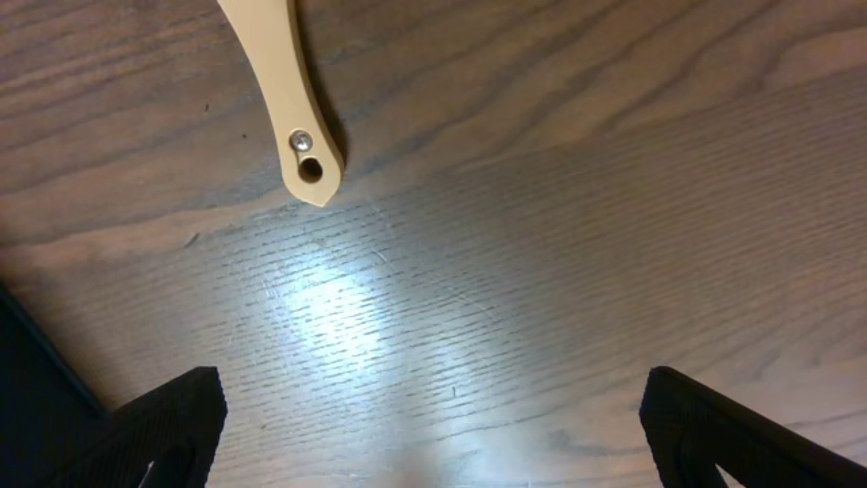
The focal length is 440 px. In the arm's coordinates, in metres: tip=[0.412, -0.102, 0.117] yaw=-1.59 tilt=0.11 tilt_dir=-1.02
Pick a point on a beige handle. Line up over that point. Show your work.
Beige handle: pixel (263, 19)
Going straight down, the gripper lands at: (406, 218)
Gap right in the picture: about -0.053 m
Gap up in the picture: about 0.085 m
Picture right, in the arm's axes = (cos(yaw), sin(yaw)) = (cos(-1.59), sin(-1.59)) = (-0.019, -1.000)
Picture up, in the arm's axes = (-sin(yaw), cos(yaw)) = (1.000, -0.019)
Move = gap right * picture right + gap up * picture up = -0.053 * (-0.019, -1.000) + 0.085 * (1.000, -0.019) = (0.086, 0.051) m
Goal = tip + move = (0.412, -0.102) + (0.086, 0.051) = (0.498, -0.051) m
Length of the move = sqrt(0.086^2 + 0.051^2) = 0.100 m
Lined up already (within 0.02 m)? 0.100 >= 0.02, so no
